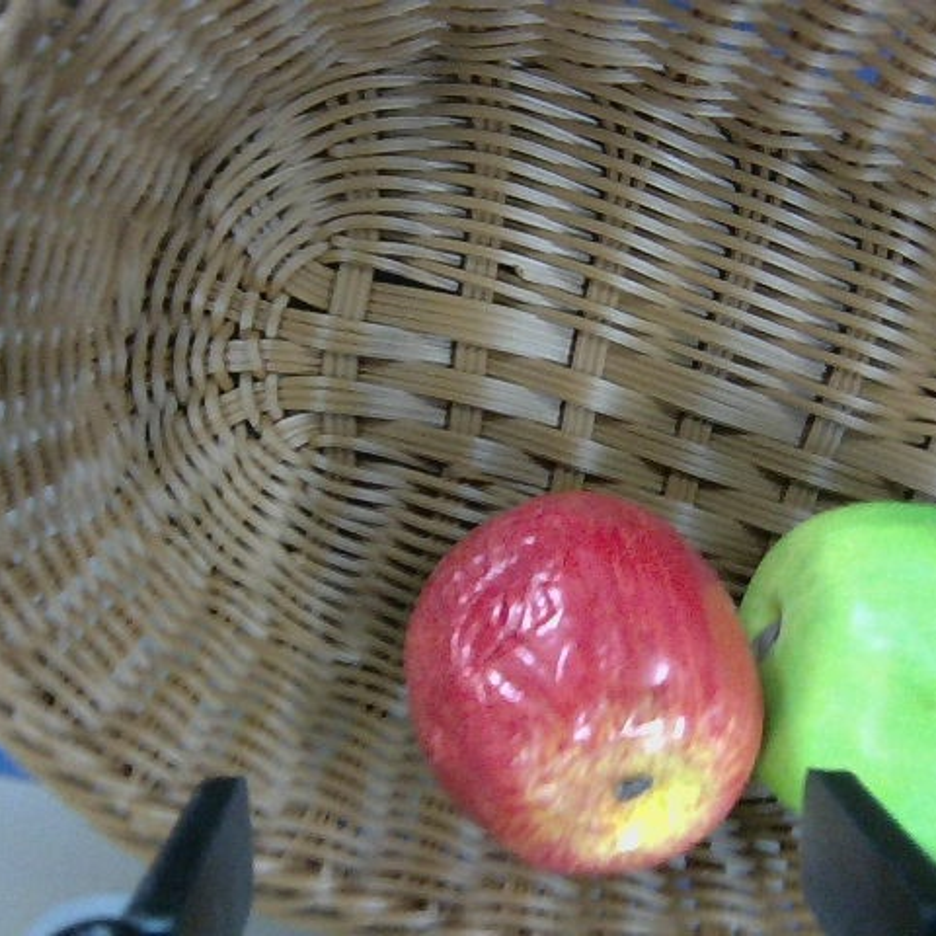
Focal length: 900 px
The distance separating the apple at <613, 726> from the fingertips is 0.03 metres.
